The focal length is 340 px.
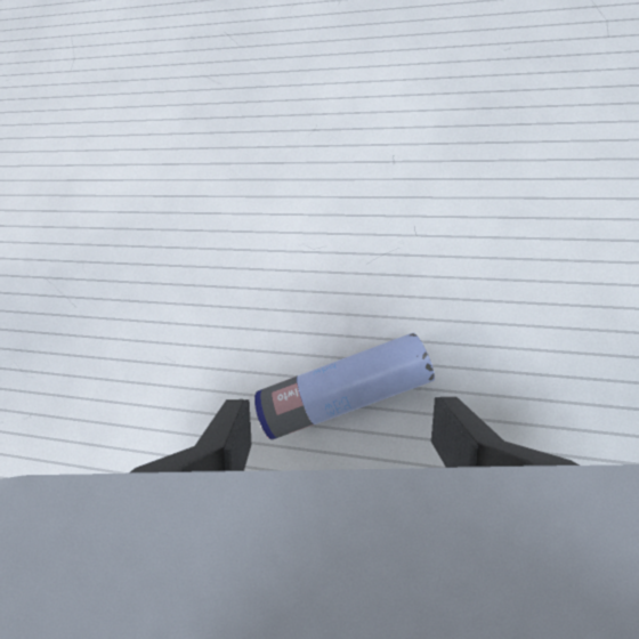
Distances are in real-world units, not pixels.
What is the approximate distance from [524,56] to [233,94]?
0.519 feet

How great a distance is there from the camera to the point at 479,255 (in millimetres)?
153

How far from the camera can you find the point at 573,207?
152 millimetres

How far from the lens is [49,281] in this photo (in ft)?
0.606

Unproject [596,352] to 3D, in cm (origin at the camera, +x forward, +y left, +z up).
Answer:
(13.7, -11.3, -1.3)

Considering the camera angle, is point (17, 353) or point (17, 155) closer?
point (17, 353)

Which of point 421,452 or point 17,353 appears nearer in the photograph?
point 421,452

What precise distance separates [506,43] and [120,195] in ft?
0.738

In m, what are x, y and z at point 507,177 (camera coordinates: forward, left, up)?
(0.160, -0.089, 0.068)

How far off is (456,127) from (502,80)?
35 millimetres

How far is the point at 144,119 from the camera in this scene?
202mm

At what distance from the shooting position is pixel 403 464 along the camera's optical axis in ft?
0.452

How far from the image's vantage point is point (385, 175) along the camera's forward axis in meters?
0.170

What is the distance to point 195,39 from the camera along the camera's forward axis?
211mm

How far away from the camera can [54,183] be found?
20.1 centimetres

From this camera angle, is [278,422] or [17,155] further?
[17,155]

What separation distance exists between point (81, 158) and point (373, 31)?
0.187 meters
